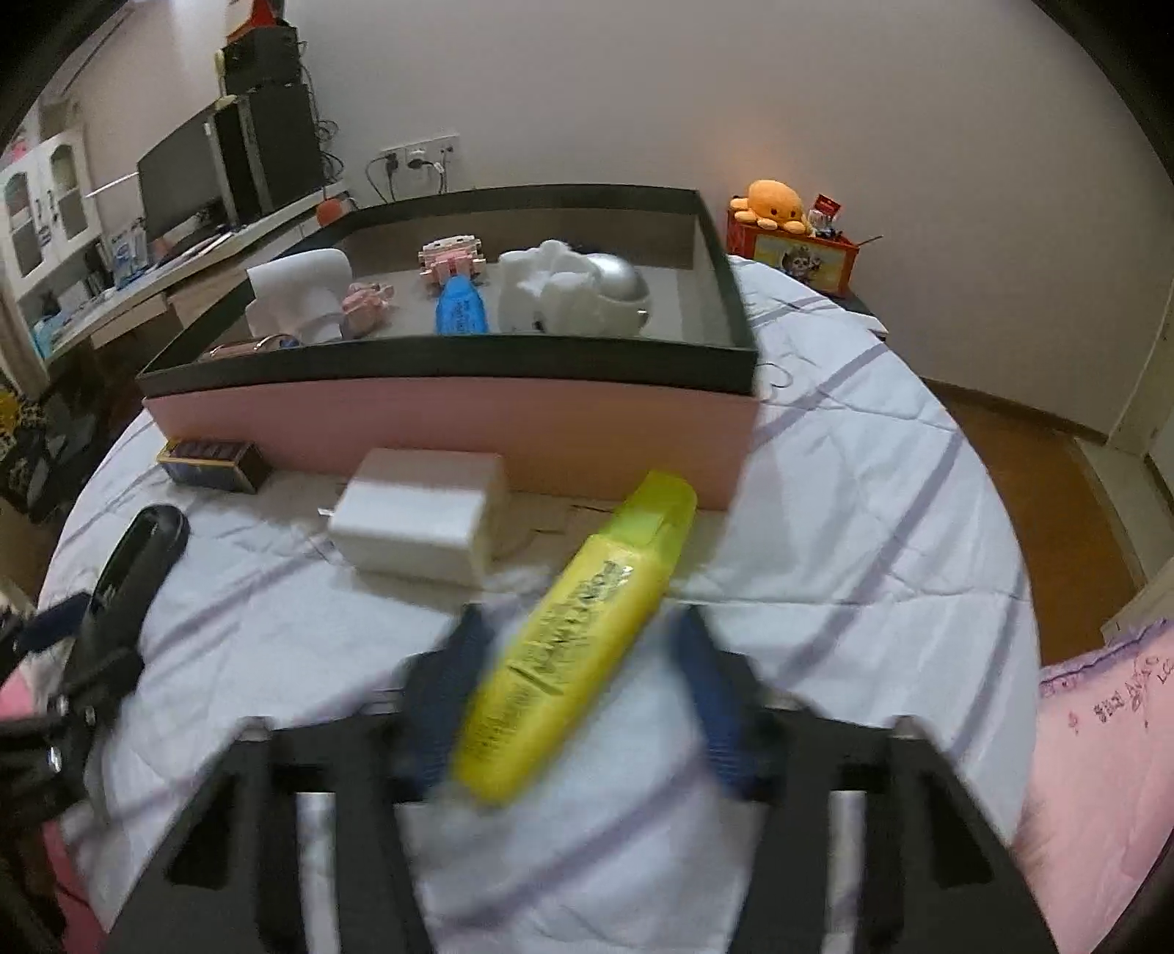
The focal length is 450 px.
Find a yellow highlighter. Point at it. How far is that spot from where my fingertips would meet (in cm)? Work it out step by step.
Where the fingertips would meet: pixel (582, 628), depth ≈ 12.9 cm
Yellow highlighter: pixel (593, 614), depth ≈ 10.8 cm
Ahead = object depth − fingertip depth = 10.8 − 12.9 = -2.1 cm
Right of the fingertips ≈ 0.3 cm
Down from the fingertips ≈ -0.9 cm
Distance = √(ahead² + right² + down²) = √((-2.1)² + 0.3² + (-0.9)²) = 2.3 cm
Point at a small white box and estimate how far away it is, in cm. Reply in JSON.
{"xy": [413, 511], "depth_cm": 12.7}
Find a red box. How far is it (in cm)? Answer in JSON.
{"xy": [821, 263], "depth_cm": 91.4}
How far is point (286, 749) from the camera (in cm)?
6.3
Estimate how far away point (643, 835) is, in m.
0.08
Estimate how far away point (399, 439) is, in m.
0.14
